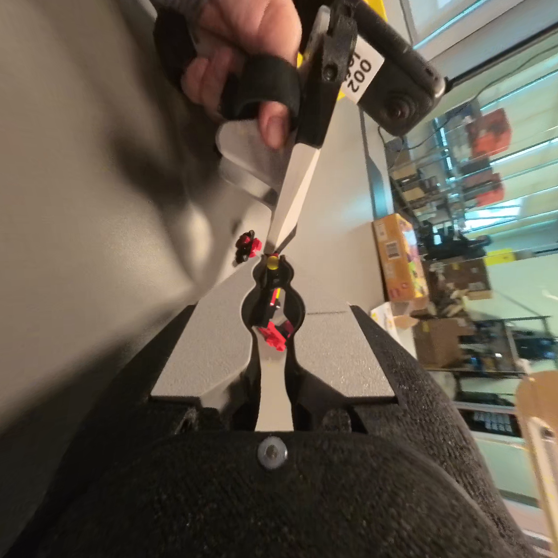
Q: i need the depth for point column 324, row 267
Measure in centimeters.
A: Approximately 29.8 cm.
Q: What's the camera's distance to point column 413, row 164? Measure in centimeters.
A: Approximately 337.1 cm.
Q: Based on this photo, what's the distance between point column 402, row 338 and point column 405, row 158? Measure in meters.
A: Approximately 3.585 m.
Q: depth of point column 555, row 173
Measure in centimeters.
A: Approximately 465.7 cm.
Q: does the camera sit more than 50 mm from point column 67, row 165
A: Yes.
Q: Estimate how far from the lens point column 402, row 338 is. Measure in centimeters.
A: Approximately 49.7 cm.
